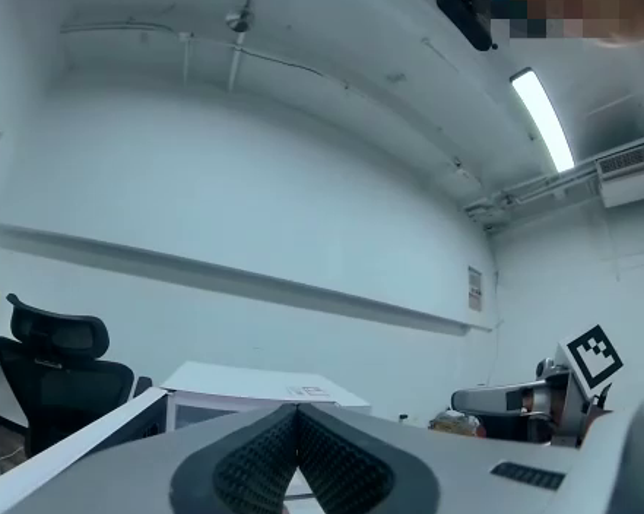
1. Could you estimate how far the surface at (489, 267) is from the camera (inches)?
116.0 inches
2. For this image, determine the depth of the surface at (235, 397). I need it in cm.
32.9 centimetres
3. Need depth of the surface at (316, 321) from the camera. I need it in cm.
162.6 centimetres
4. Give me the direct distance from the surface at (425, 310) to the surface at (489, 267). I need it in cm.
179.4 centimetres
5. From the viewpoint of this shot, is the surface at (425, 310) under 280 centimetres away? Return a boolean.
true
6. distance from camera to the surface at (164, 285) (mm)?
1207 millimetres
